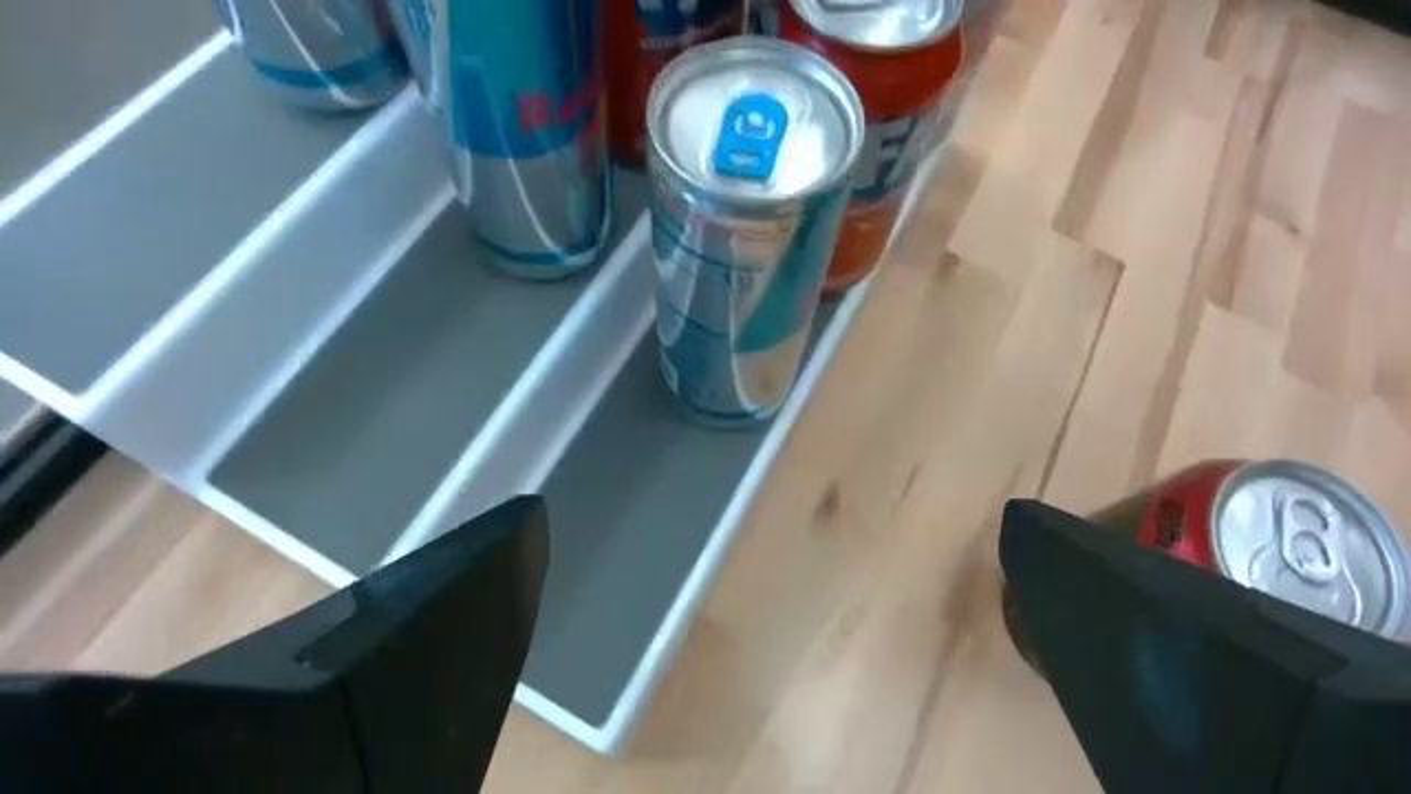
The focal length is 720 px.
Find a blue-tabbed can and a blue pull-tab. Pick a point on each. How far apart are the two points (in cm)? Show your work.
Blue-tabbed can: at (516, 51), depth ≈ 16.8 cm
Blue pull-tab: at (757, 117), depth ≈ 16.8 cm
Offset across the image ≈ 5.9 cm
Depth offset = 16.8 − 16.8 = 0.0 cm
Total distance = √(offset across the image² + depth offset²) = √(5.9² + 0.0²) = 5.9 cm
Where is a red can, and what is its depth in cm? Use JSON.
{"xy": [649, 45], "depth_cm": 22.6}
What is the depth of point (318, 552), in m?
0.214
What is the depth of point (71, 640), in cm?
26.8
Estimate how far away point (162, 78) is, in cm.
23.2
